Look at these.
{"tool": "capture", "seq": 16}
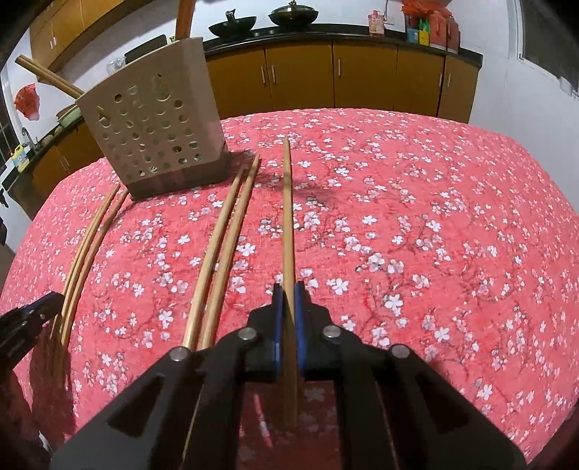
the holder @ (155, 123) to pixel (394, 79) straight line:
1464 millimetres
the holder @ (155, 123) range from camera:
151 millimetres
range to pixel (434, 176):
191 millimetres
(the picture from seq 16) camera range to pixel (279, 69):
995 millimetres
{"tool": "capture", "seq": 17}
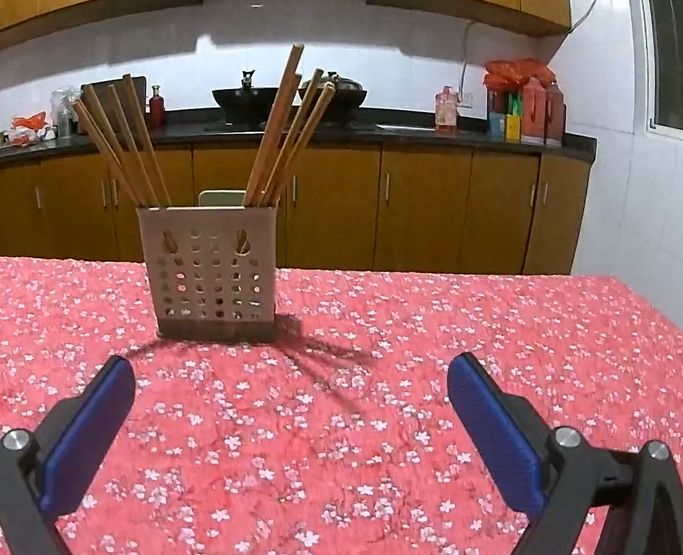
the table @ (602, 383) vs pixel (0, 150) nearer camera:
the table @ (602, 383)
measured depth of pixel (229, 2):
1562 millimetres
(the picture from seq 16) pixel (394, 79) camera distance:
1020 millimetres
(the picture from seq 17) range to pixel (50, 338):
329 millimetres
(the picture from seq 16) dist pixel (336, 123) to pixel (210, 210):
211 millimetres
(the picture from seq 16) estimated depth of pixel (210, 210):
185 millimetres
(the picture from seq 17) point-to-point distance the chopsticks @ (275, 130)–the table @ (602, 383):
410 millimetres
